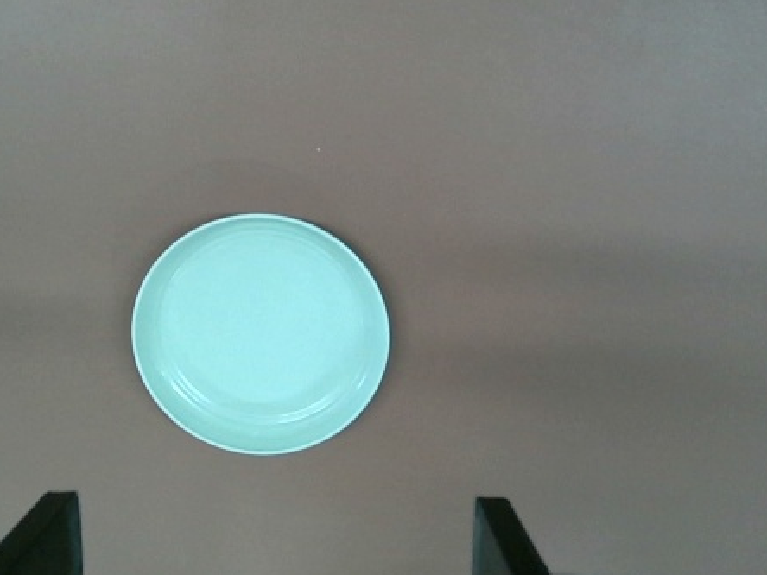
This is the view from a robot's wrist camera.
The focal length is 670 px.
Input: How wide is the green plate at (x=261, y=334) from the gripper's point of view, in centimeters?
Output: 19.9 cm
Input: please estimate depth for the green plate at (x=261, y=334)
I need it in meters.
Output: 0.537 m
